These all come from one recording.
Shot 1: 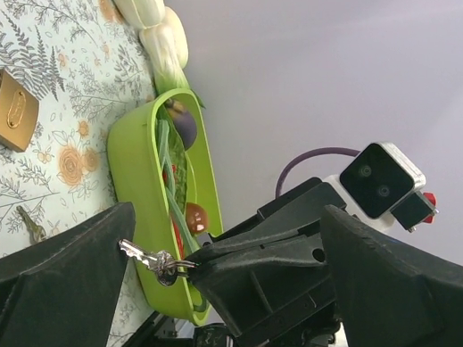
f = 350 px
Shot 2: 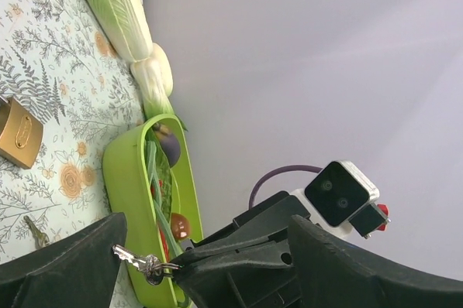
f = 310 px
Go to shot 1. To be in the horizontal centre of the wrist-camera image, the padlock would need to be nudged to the right.
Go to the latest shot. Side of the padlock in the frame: left.
